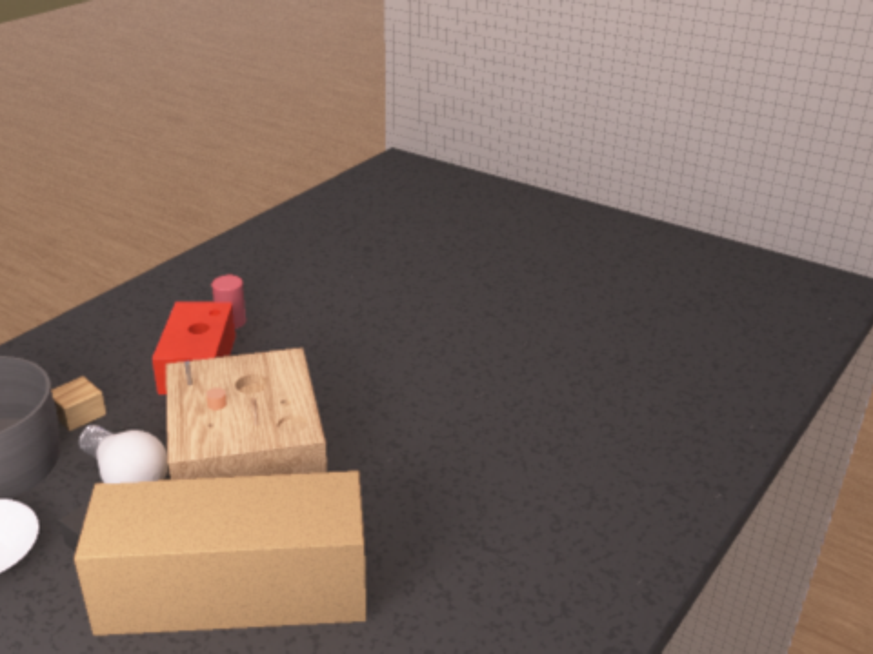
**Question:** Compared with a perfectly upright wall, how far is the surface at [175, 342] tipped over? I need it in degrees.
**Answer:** 90

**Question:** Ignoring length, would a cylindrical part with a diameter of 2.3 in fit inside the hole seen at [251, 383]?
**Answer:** No.

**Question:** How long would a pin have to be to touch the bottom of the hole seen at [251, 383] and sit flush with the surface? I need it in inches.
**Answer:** 0.4

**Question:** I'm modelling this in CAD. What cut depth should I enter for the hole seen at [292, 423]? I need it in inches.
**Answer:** 0.2

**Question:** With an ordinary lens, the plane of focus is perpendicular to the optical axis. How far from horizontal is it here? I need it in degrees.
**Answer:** 58

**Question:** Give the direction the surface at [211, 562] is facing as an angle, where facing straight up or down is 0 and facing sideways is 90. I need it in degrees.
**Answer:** 90

